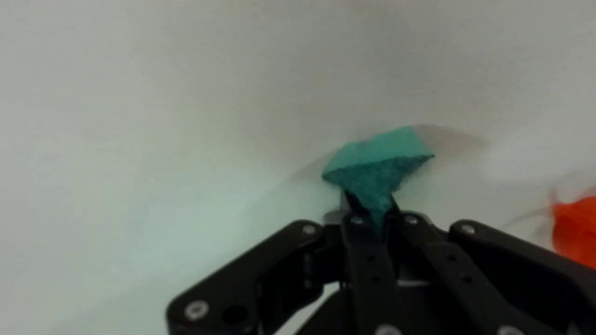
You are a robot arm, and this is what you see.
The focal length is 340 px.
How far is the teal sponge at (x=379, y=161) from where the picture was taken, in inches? Approximately 5.6 in.
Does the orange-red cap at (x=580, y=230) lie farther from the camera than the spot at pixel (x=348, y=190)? yes
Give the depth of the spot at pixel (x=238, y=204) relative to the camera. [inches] 6.8 in.
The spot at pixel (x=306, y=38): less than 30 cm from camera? yes
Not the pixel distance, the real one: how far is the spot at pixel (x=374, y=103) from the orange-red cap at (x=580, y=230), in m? About 0.132 m apart.
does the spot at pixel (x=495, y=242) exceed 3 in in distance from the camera yes
